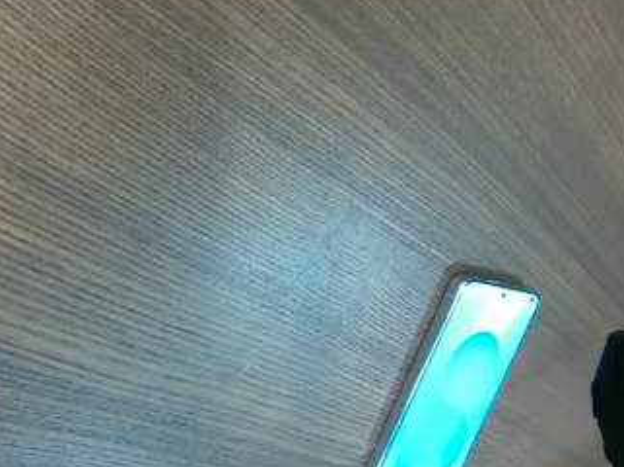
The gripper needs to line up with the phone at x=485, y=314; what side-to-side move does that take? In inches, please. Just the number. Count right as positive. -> +3.7
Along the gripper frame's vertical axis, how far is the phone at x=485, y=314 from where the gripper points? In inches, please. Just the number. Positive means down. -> +5.5
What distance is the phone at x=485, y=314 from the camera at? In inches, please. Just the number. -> 12.2
